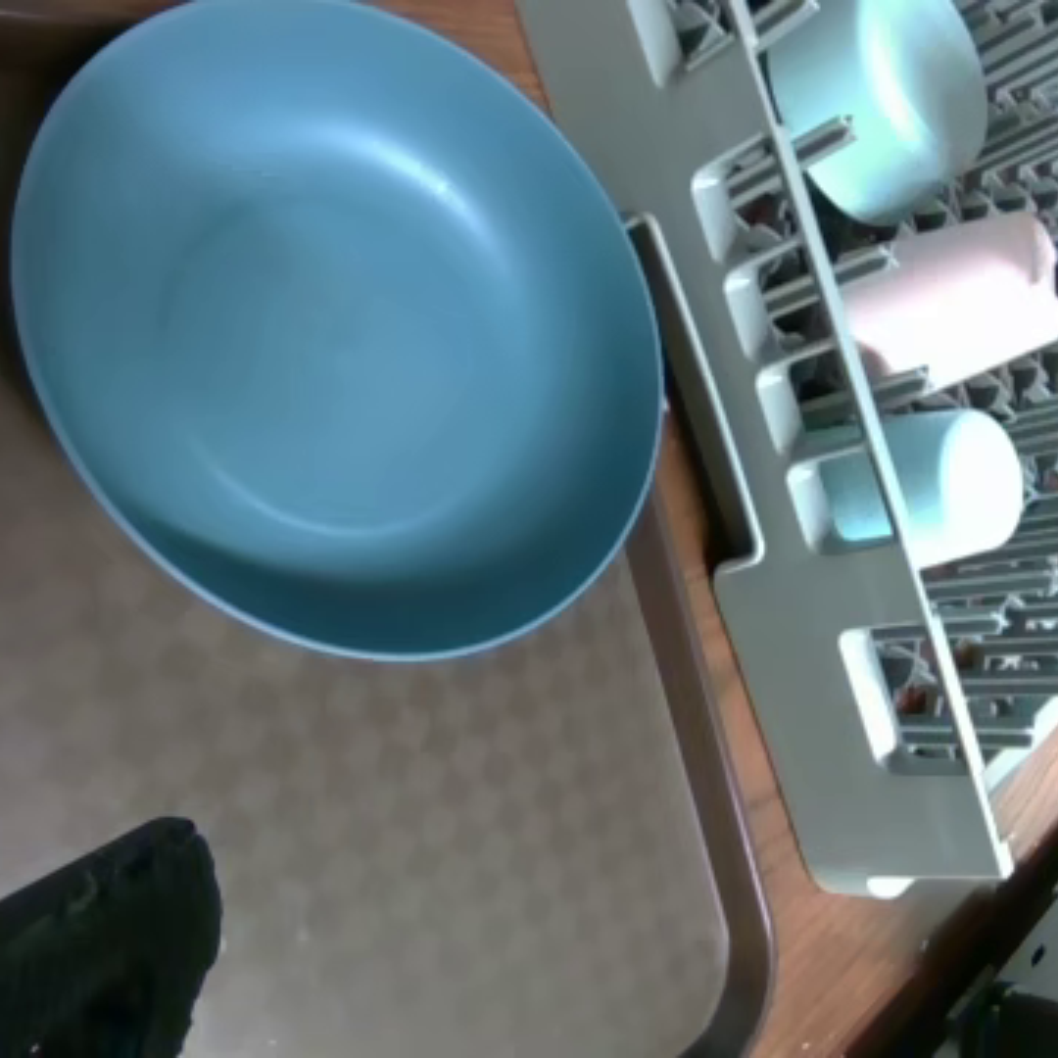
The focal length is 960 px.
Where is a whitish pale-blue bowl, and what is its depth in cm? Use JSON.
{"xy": [339, 321], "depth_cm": 32.2}
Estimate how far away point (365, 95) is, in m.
0.313
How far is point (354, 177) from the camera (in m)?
0.329
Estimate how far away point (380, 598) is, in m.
0.307
